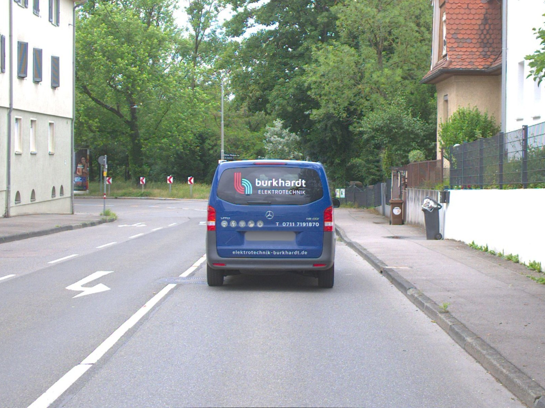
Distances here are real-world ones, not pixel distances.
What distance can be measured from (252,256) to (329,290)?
58.5 inches

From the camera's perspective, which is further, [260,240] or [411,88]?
[411,88]

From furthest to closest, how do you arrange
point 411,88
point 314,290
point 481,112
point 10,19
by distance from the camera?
point 411,88 → point 10,19 → point 481,112 → point 314,290

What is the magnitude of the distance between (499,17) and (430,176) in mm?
5773

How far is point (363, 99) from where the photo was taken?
51.0m

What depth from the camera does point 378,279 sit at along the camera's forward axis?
19074mm

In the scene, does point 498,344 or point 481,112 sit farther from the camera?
point 481,112

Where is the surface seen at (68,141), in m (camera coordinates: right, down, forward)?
(-9.63, -2.95, 55.13)

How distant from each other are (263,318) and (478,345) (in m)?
3.16

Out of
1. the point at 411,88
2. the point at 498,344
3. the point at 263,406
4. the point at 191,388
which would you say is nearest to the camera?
the point at 263,406

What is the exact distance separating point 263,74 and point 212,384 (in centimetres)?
5711

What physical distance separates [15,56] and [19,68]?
990 mm

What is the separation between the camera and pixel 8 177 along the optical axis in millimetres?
43649

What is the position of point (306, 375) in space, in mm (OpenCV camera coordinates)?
(278, 1402, 9575)

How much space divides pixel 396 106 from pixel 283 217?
3252 centimetres

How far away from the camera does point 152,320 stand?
13075 millimetres

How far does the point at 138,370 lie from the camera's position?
9616mm

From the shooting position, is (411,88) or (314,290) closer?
(314,290)

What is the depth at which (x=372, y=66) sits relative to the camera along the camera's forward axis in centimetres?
5078

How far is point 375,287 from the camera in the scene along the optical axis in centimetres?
1752

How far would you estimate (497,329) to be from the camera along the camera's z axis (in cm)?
1193

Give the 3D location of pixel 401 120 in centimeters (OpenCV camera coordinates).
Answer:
(508, -327, 4616)

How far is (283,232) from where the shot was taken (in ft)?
52.2
